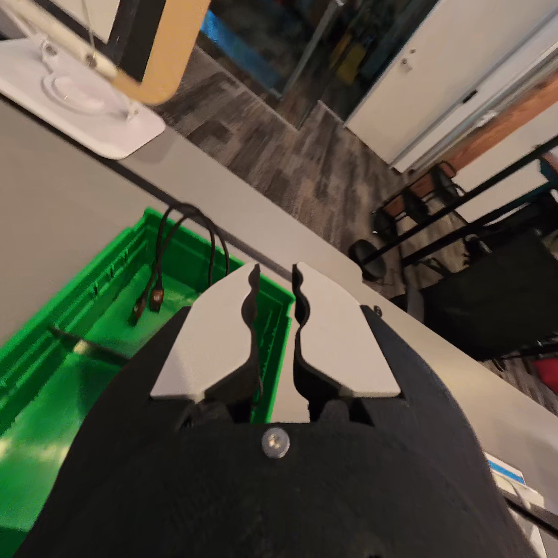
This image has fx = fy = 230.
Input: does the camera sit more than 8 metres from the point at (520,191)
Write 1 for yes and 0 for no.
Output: 0
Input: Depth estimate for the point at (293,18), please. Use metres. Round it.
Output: 3.9 metres.
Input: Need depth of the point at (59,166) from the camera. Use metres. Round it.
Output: 0.3 metres.
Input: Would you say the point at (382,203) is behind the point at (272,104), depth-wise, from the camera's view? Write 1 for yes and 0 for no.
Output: 1
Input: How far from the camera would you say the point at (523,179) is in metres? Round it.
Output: 3.8 metres.
